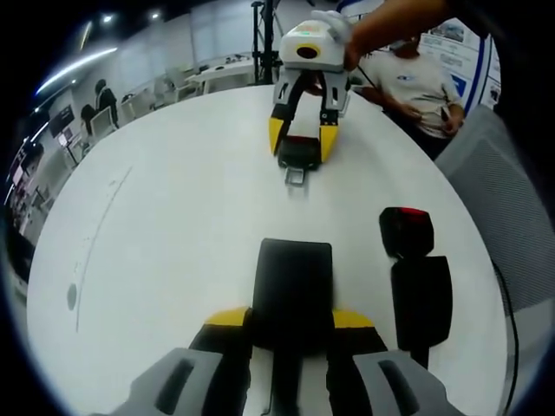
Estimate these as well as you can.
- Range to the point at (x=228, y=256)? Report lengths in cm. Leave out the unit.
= 15.6
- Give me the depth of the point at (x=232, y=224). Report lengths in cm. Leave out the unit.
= 17.6
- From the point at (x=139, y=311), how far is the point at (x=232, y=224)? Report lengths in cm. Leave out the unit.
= 13.4
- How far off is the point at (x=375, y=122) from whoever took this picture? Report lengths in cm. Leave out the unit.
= 33.2
